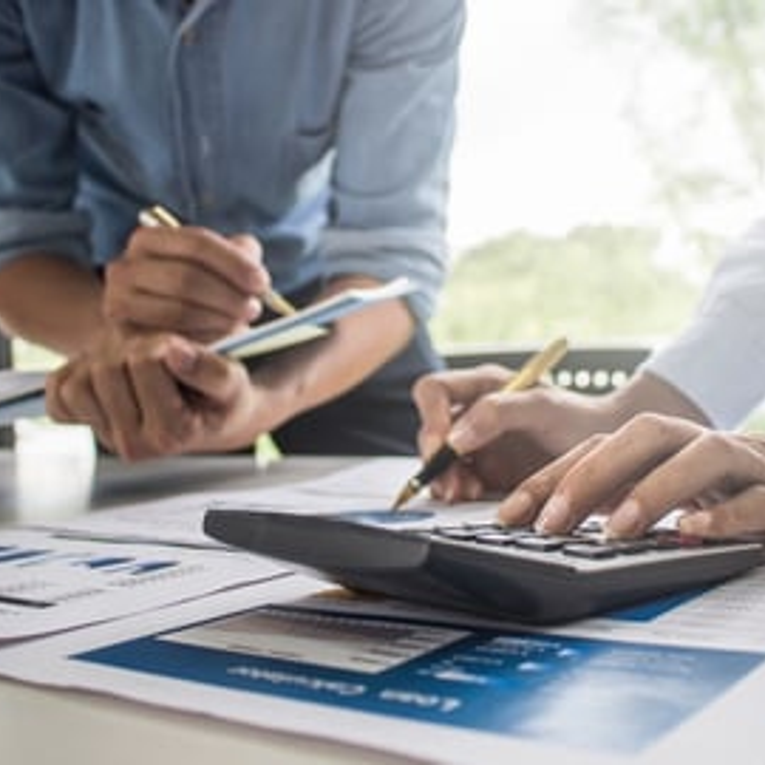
### Report the longest visible dimension of the black calculator.
[1] 73.2 cm
[2] 34.1 cm
[3] 157.1 cm
[4] 15.9 cm
4

### Need depth of the pen at (508, 386) from the camera.
[1] 83.9 cm
[2] 34.0 cm
[3] 53.4 cm
1

